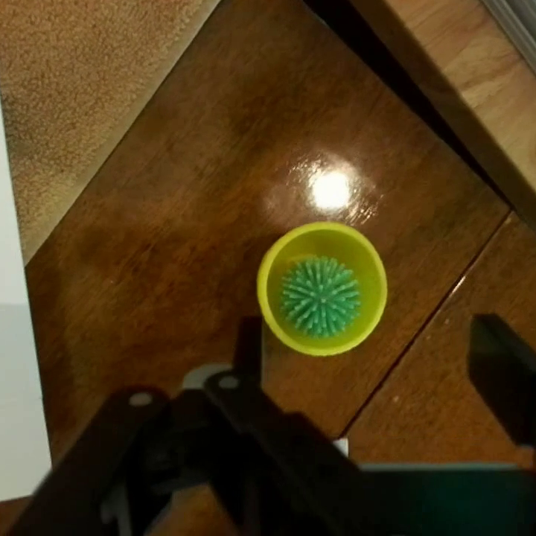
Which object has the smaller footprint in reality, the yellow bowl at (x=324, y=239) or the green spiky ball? green spiky ball
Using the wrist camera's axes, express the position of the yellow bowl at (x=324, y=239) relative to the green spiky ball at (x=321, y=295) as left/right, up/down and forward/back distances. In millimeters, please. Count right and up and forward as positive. (1, 26, -3)
